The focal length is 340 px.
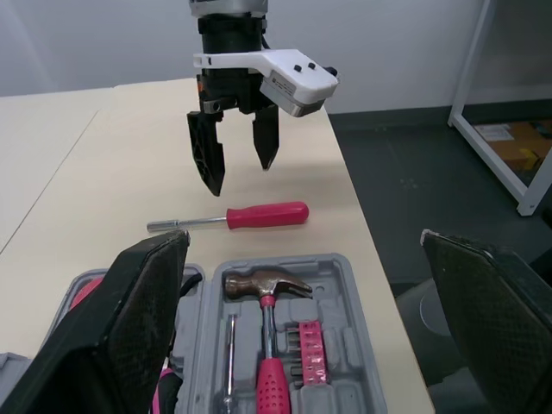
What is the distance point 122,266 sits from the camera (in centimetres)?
7.1

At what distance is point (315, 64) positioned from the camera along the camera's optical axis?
234mm

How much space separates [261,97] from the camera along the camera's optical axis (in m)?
0.267

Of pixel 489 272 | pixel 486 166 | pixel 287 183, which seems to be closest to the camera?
pixel 489 272

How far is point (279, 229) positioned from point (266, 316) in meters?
0.105

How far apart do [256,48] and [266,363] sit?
22.5 cm

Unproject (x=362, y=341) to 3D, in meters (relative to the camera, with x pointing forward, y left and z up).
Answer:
(0.244, -0.061, -0.095)

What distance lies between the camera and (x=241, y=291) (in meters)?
0.283

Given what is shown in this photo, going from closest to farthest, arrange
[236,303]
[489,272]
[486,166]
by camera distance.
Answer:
[489,272] < [236,303] < [486,166]

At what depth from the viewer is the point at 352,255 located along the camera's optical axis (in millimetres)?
317

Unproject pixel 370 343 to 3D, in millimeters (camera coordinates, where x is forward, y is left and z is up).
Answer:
(243, -67, -96)

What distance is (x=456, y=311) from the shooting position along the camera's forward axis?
8.3 centimetres

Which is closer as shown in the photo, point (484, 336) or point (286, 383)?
point (484, 336)

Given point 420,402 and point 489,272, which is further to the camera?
point 420,402

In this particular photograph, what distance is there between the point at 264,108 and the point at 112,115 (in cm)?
38.2

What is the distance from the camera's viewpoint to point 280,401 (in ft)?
0.709

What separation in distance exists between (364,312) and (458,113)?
1.702 meters

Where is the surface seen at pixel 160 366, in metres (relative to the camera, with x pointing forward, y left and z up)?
(0.077, 0.026, -0.035)

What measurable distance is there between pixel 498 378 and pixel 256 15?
24.2 centimetres

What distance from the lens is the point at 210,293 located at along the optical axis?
0.278 metres

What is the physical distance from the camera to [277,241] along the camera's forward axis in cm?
33.5

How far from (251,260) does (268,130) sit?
123 mm

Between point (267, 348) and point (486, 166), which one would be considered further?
point (486, 166)
